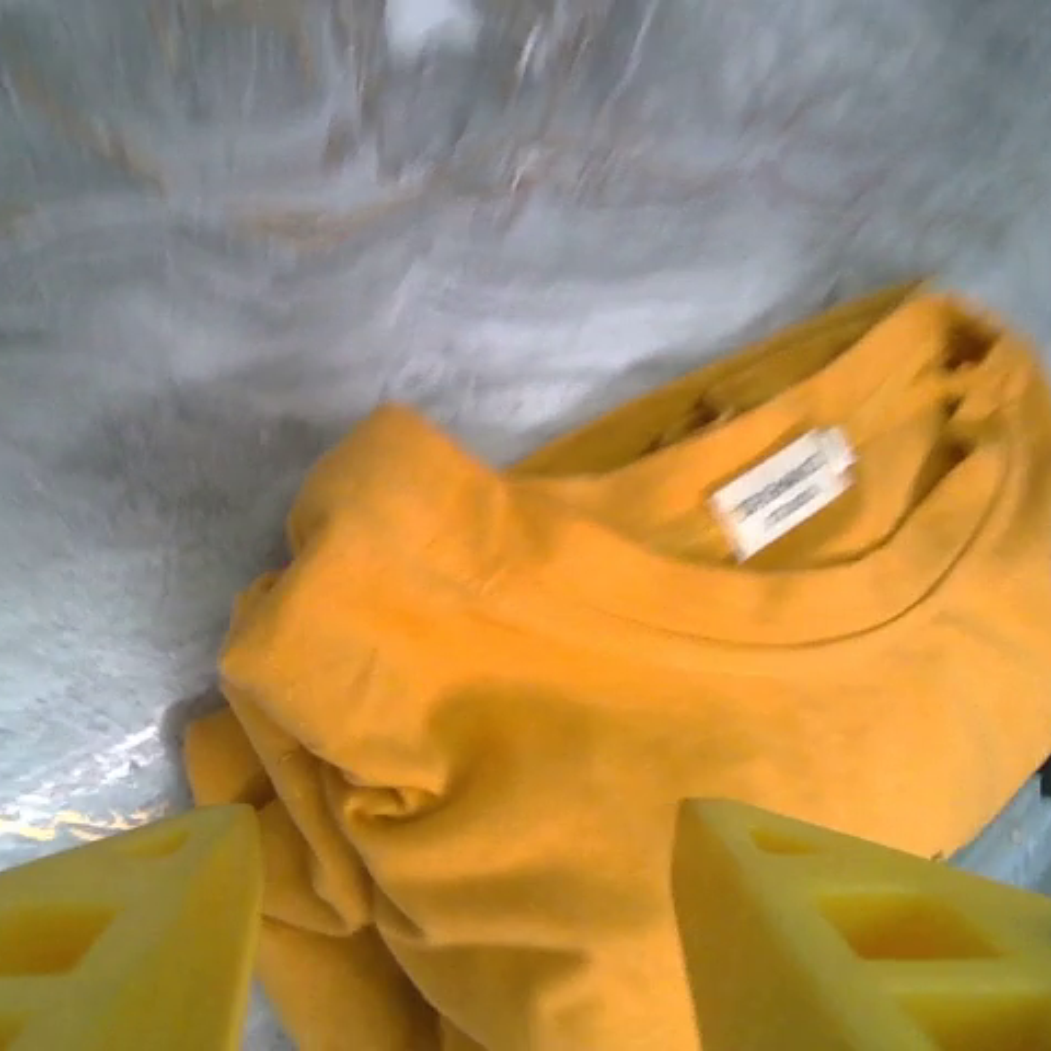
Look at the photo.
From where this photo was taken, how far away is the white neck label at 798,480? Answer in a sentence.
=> I'd say 0.205 m.
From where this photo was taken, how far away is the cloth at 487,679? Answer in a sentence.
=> I'd say 0.155 m.
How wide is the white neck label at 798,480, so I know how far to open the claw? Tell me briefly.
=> Around 0.018 m, I'd say.
